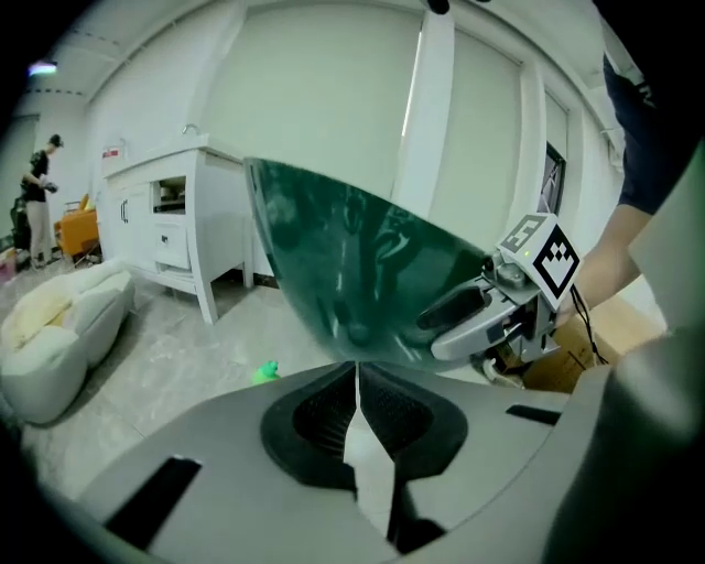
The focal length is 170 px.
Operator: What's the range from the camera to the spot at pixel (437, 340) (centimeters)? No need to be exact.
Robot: The camera is 15 centimeters from the spot at pixel (437, 340).
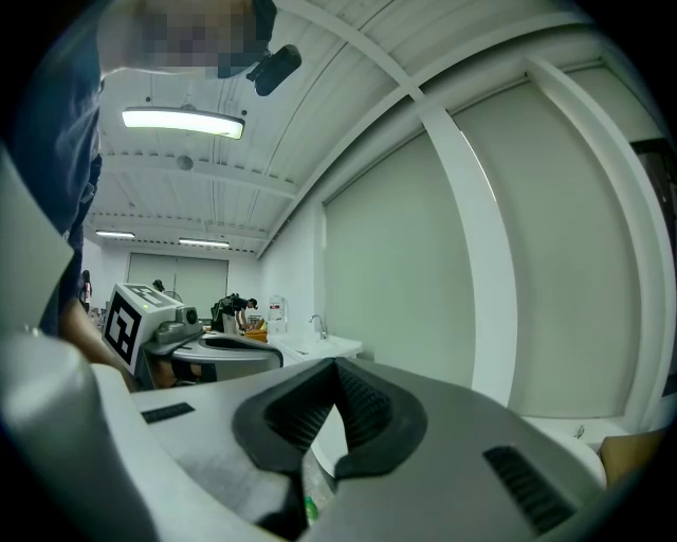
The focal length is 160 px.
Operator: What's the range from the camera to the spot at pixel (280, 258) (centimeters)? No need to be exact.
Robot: The camera is 289 centimeters from the spot at pixel (280, 258).
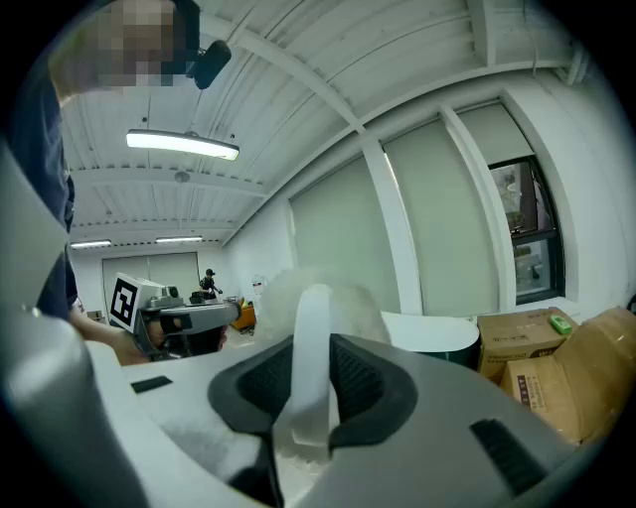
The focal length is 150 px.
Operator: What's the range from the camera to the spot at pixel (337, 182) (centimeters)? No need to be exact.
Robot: The camera is 189 centimeters from the spot at pixel (337, 182).
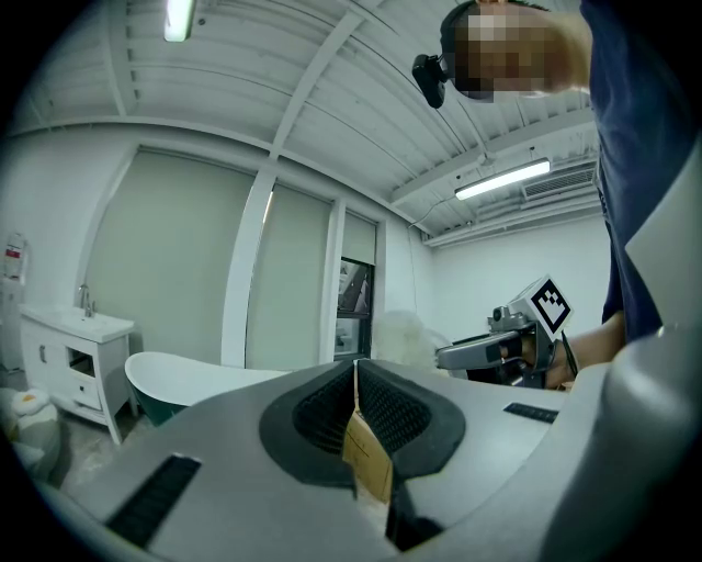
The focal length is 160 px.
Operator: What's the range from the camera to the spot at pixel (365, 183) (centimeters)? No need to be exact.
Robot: The camera is 197 centimeters from the spot at pixel (365, 183).
